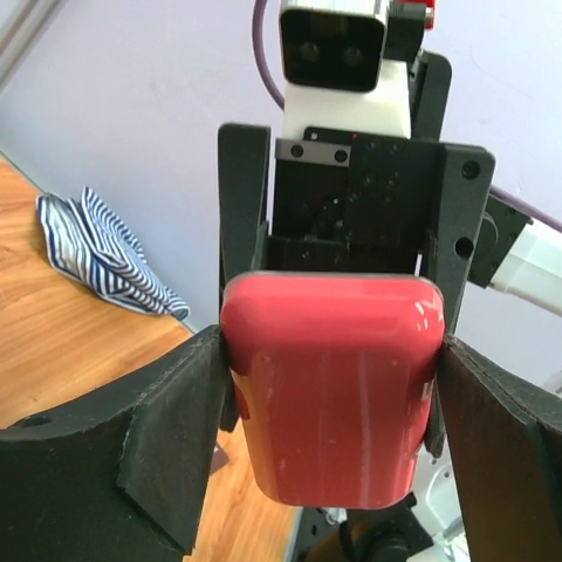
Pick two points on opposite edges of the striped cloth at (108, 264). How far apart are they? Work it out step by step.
Physical span ≈ 22.6 cm
Endpoints: (40, 196), (158, 314)
Span in pixels = √((158 - 40)² + (314 - 196)²) = 167 px
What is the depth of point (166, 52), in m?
0.667
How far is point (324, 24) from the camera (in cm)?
17.5
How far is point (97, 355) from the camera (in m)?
0.481
